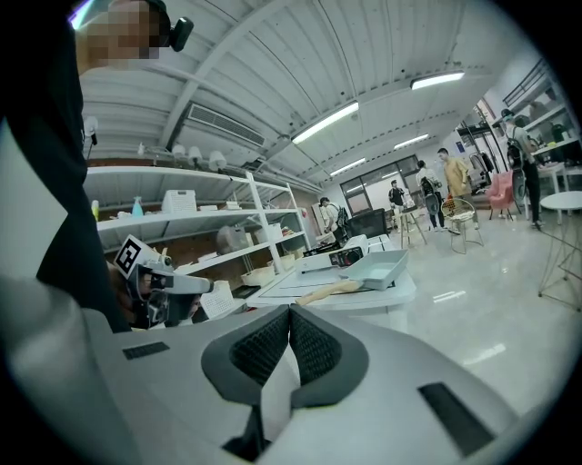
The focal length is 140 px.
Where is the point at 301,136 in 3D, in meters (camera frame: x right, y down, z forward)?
(0.157, -1.604, 1.951)

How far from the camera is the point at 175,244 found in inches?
50.38

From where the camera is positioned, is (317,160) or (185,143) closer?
(185,143)

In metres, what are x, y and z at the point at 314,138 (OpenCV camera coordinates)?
(0.497, -2.154, 2.667)

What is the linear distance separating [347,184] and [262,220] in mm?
4278

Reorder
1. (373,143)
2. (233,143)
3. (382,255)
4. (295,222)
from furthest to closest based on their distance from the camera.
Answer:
(373,143) → (295,222) → (233,143) → (382,255)

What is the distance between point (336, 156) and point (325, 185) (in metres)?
1.374

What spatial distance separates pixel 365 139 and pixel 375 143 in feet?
1.166

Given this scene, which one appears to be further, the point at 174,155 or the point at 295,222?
the point at 295,222

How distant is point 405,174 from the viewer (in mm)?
3995

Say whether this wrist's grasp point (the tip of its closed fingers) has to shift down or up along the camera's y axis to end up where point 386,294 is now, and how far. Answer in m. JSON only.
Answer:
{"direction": "down", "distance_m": 0.083}

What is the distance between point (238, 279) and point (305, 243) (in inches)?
52.41

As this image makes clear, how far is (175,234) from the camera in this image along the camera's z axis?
1213mm

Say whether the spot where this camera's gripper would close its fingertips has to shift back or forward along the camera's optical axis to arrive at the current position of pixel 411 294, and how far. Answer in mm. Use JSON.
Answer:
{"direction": "forward", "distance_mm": 118}

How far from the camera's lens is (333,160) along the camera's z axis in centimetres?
379.4

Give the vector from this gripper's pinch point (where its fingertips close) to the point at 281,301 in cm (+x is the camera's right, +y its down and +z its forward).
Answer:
(-2.8, 17.6, 33.8)

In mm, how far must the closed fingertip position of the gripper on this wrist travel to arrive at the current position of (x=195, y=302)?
219

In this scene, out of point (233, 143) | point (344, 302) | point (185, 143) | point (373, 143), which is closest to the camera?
point (344, 302)

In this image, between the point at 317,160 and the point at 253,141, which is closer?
the point at 253,141

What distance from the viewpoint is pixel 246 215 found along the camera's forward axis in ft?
5.101

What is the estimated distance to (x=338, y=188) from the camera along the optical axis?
483.7cm

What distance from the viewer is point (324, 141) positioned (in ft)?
9.362

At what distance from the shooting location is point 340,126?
2.418 meters

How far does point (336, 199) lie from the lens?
4873 millimetres

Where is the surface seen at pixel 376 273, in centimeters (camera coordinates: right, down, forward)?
(27.3, 12.5, 39.8)

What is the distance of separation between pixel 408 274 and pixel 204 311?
1148mm

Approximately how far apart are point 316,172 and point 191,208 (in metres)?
3.935
